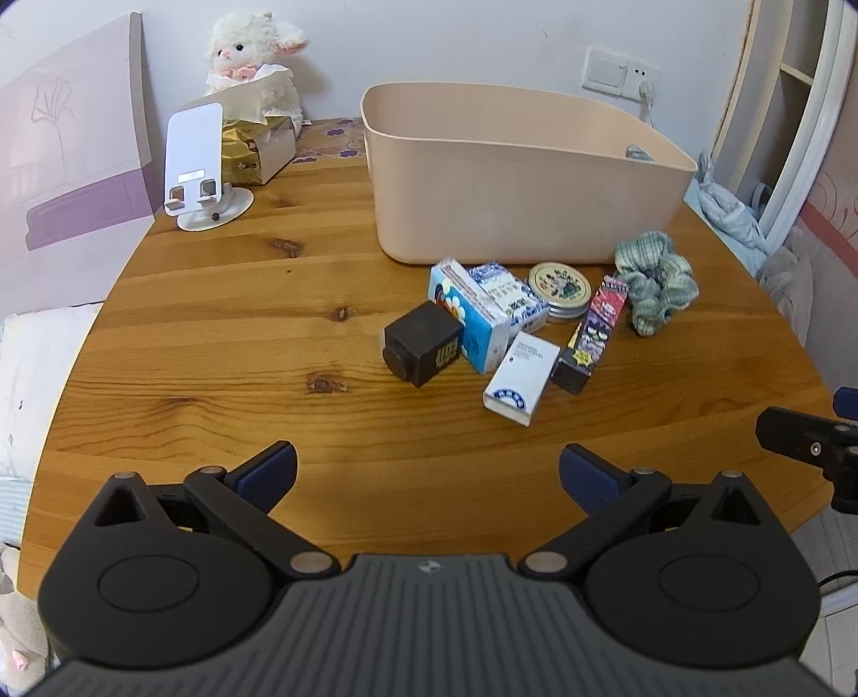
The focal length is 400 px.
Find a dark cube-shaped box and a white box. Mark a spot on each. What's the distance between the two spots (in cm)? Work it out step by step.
Dark cube-shaped box: at (424, 340), depth ≈ 24.1 cm
White box: at (513, 393), depth ≈ 24.0 cm
Offset in the image plane ≈ 6.3 cm
Depth offset = 24.1 − 24.0 = 0.1 cm
Total distance = √(offset in the image plane² + depth offset²) = √(6.3² + 0.1²) = 6.3 cm
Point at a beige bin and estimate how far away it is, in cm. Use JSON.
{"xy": [481, 172], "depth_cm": 25.5}
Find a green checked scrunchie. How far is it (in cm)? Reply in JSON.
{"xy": [663, 286], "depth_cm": 28.9}
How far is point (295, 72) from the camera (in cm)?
52.8
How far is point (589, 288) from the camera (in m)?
0.30
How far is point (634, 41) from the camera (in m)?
0.51
